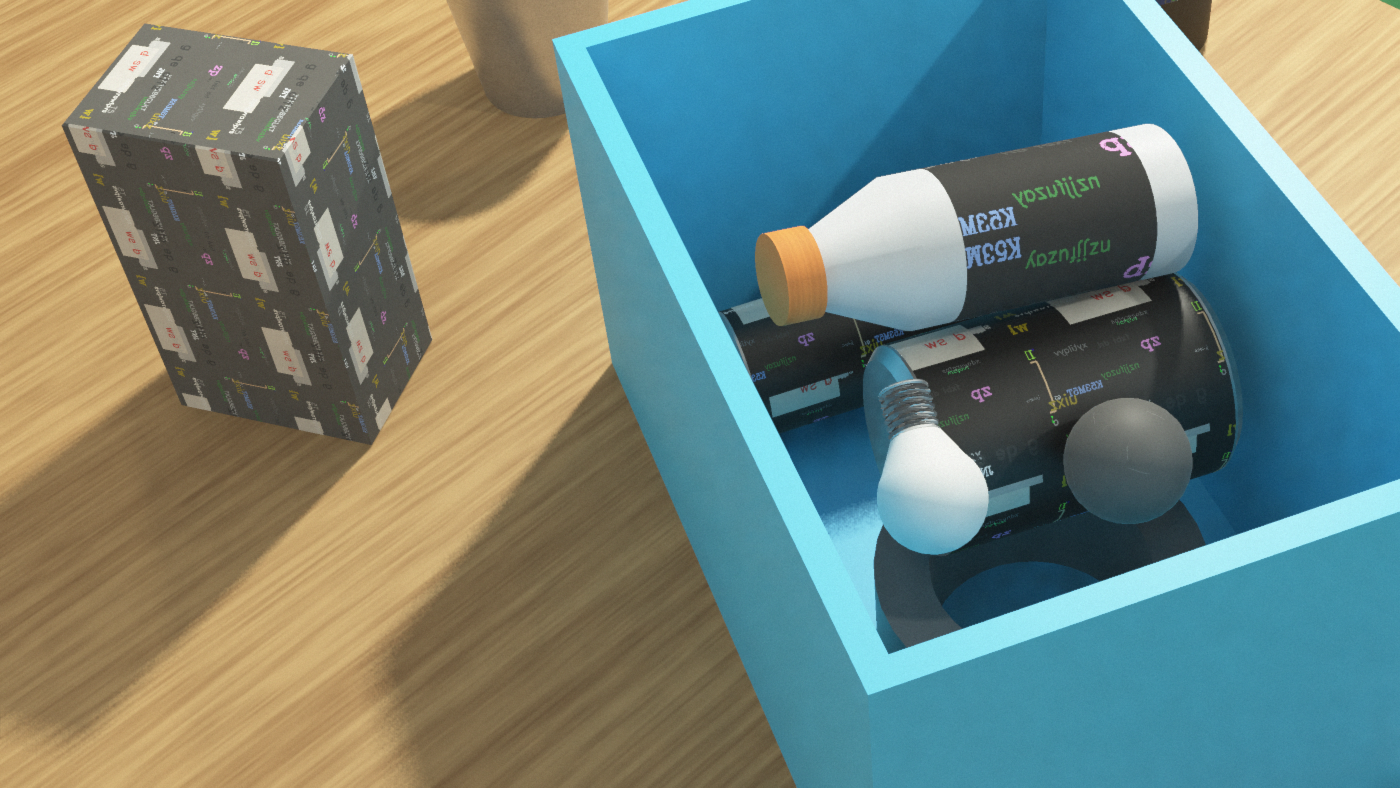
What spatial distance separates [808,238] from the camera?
0.626 meters

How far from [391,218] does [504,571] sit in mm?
149

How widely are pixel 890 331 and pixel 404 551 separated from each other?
20.8 cm

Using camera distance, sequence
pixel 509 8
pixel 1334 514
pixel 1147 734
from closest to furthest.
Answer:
pixel 1334 514 → pixel 1147 734 → pixel 509 8

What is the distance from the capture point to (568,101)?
0.721m

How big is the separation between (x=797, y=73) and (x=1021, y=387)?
172 millimetres

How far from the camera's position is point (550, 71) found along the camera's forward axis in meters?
0.926

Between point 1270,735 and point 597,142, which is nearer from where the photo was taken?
point 1270,735

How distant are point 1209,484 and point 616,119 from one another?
0.876ft

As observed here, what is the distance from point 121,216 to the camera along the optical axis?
760 mm

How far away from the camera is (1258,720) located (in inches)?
23.52

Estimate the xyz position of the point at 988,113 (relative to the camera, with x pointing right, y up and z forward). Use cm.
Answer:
(11.5, 11.2, 79.6)

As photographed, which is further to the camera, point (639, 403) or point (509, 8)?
point (509, 8)

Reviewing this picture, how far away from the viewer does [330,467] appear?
81.4cm

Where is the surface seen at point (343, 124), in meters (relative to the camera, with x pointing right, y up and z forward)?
(-0.133, 0.101, 0.746)

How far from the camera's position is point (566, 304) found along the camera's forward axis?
0.865 metres

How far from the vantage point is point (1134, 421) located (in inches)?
24.19
